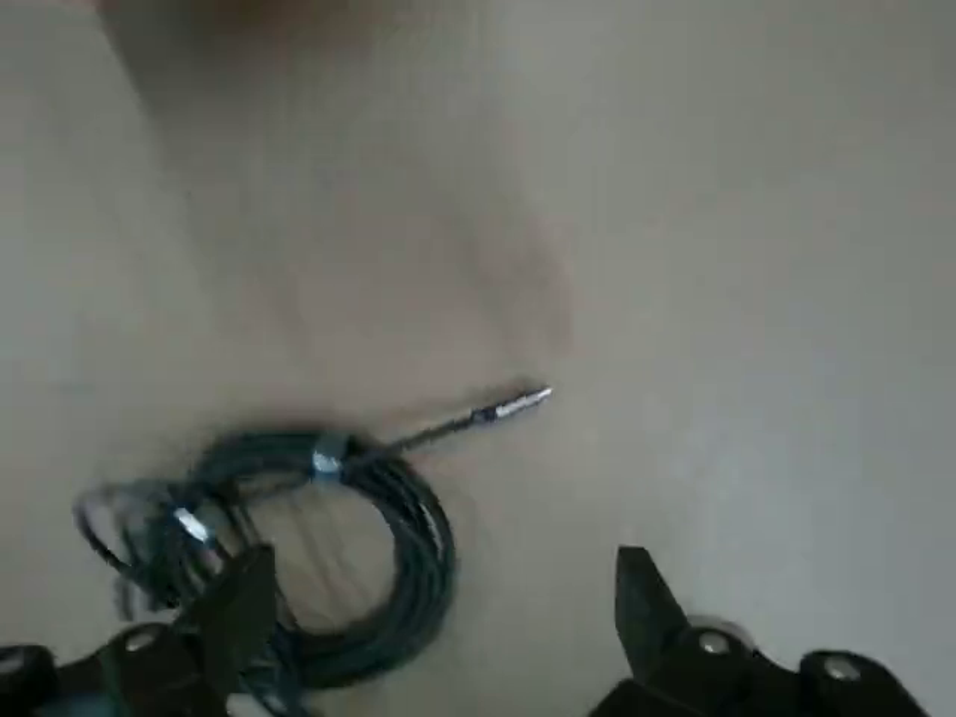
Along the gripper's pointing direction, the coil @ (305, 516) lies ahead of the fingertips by 113 mm.
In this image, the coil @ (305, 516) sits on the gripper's left.
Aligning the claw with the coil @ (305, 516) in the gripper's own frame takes 77 mm to the left and 35 mm down.
